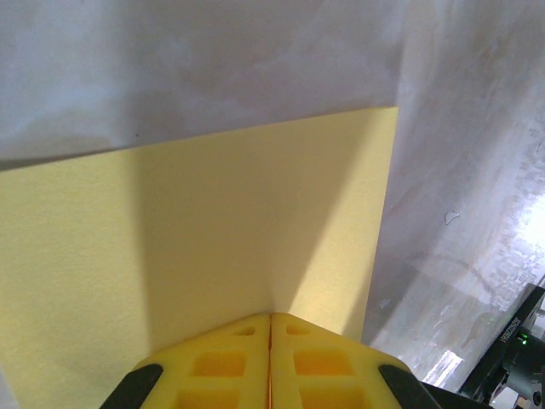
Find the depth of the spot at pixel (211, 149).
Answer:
6.4 cm
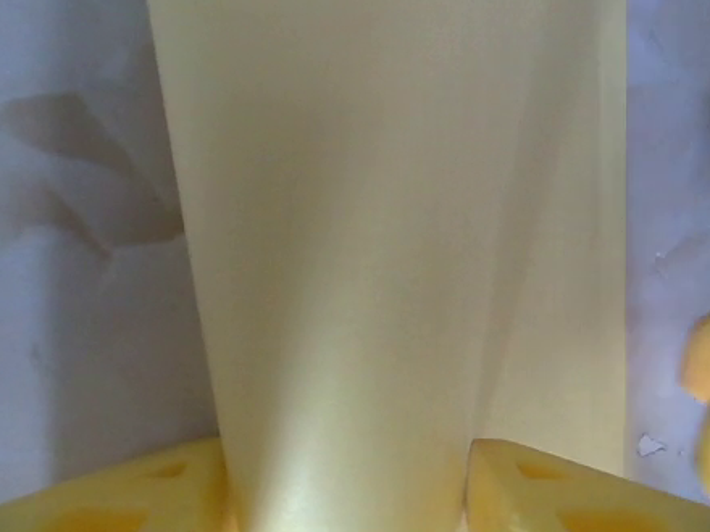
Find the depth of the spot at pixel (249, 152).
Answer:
8.2 cm
